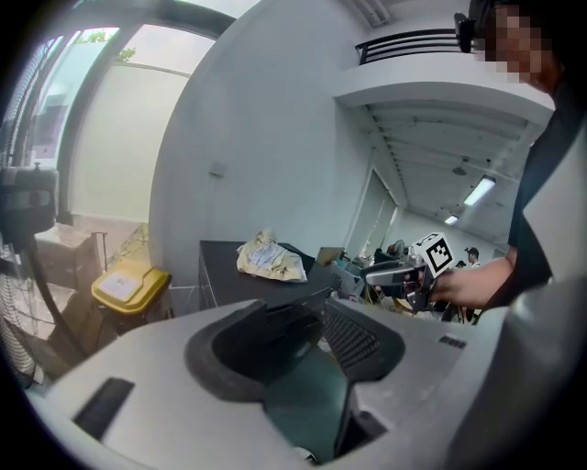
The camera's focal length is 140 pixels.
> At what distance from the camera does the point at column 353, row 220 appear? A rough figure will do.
2092mm
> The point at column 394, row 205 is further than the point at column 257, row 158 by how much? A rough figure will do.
3191mm
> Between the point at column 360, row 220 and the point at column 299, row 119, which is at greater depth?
the point at column 360, row 220
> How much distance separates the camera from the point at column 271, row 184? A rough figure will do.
1041mm
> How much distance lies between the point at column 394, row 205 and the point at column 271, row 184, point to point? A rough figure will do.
4770mm
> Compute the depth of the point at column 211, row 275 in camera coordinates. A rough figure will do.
421mm
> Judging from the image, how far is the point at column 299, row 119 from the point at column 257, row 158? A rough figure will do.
519mm
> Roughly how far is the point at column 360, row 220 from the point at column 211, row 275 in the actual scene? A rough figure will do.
2752mm
